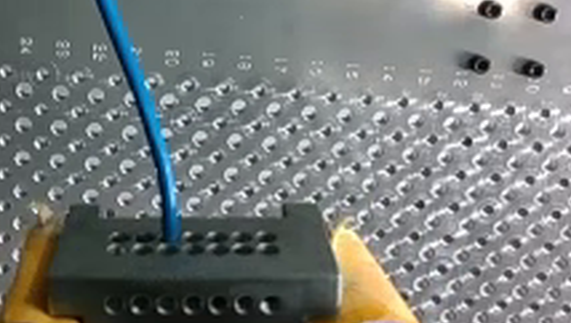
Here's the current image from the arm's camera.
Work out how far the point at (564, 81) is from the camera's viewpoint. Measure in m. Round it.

0.47 m.

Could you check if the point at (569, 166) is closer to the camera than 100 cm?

yep

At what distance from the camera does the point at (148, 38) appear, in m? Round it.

0.43 m or so.

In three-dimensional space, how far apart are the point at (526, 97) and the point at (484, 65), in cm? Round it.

That's roughly 3 cm.

